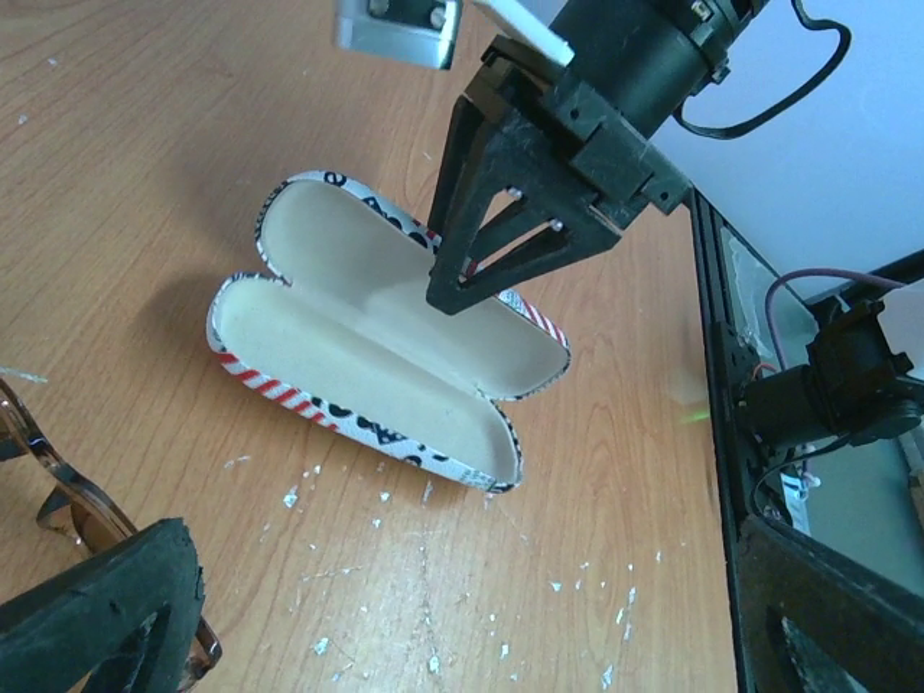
Input: Along the direction of approach, how far does the case near (361, 361) lie ahead of the tips?
A: 163 mm B: 273 mm
Output: A
Input: Depth estimate for the sunglasses near (65, 506), please.
A: 20 mm B: 79 mm C: 156 mm D: 40 mm
Output: C
Input: How much left-right adjustment before the fingers are lined up with the sunglasses near (65, 506)?
A: left: 111 mm B: right: 111 mm
Output: A
Input: I need to line up with the case near (361, 361). How far sideways?
A: right: 48 mm B: left: 48 mm
Output: B
